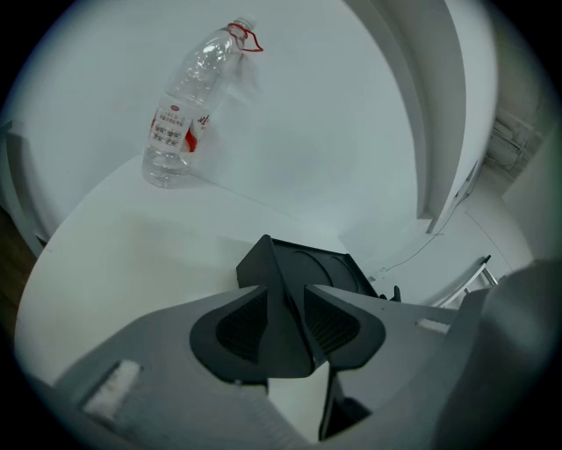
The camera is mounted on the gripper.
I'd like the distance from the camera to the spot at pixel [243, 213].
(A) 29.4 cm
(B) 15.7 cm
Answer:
A
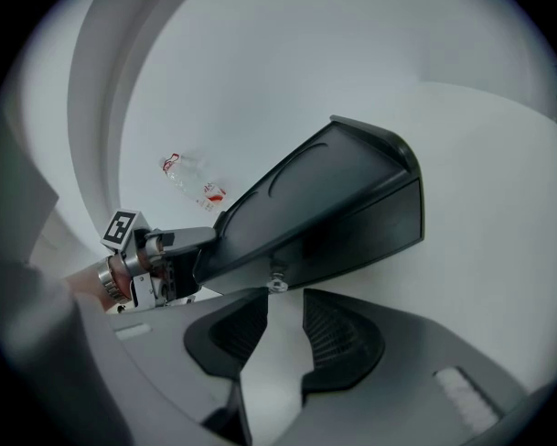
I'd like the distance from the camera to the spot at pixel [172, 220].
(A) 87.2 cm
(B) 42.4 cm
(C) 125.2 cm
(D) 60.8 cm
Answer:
D
